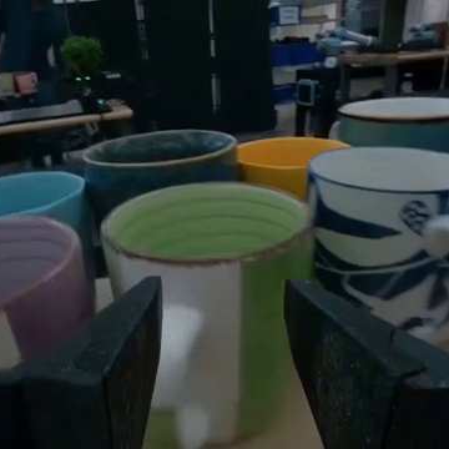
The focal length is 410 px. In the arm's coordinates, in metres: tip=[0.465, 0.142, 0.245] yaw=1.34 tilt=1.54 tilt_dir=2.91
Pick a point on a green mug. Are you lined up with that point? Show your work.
Green mug: at (210, 299)
Going straight down, the gripper lands at: (230, 311)
Error right in the picture ~ -0.003 m
Error up in the picture ~ 0.028 m
Picture right, in the arm's axes = (cos(yaw), sin(yaw)) = (cos(1.34), sin(1.34)) = (0.229, 0.973)
Picture up, in the arm's axes = (-sin(yaw), cos(yaw)) = (-0.973, 0.229)
Move = error right * picture right + error up * picture up = -0.003 * (0.229, 0.973) + 0.028 * (-0.973, 0.229) = (-0.028, 0.003) m
New position = tip + move = (0.465, 0.142) + (-0.028, 0.003) = (0.437, 0.145) m
Distance to move = sqrt((-0.028)**2 + 0.003**2) = 0.028 m
Lined up (within 0.02 m)? 0.028 >= 0.02, so no
